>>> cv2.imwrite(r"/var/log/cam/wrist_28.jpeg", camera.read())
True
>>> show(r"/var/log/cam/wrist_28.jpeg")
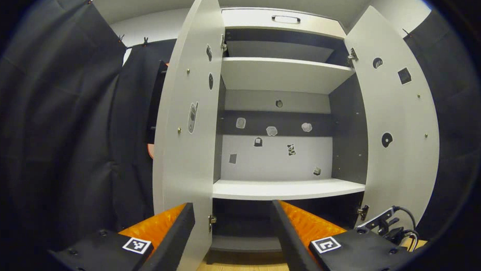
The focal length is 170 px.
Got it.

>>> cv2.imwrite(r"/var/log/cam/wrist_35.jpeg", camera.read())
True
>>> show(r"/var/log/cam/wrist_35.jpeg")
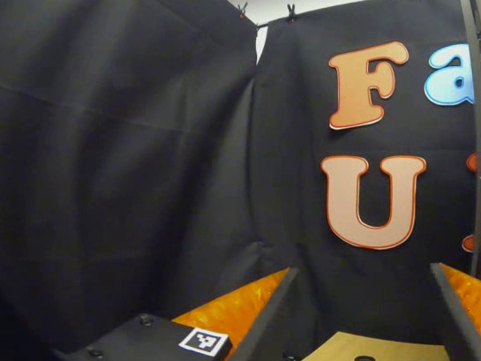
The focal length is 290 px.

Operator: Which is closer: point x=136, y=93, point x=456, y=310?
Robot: point x=456, y=310
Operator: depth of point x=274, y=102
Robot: 113.9 cm
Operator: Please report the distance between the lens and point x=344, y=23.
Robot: 99.8 cm
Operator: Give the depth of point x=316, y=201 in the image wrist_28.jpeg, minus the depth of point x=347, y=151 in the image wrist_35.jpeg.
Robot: -23.6 cm
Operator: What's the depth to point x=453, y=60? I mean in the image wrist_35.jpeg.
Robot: 67.2 cm
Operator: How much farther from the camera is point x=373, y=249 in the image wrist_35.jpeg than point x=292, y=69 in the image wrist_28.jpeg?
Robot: 29.9 cm
